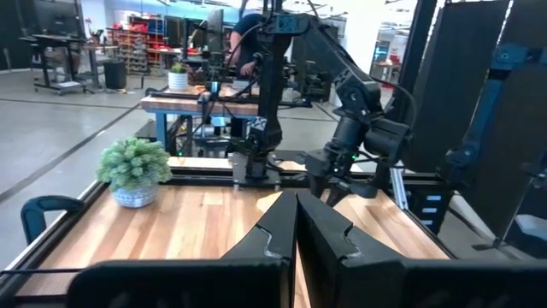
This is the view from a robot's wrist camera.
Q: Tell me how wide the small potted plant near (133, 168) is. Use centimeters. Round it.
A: Approximately 13 cm.
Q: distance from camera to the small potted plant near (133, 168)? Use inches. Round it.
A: Roughly 22 in.
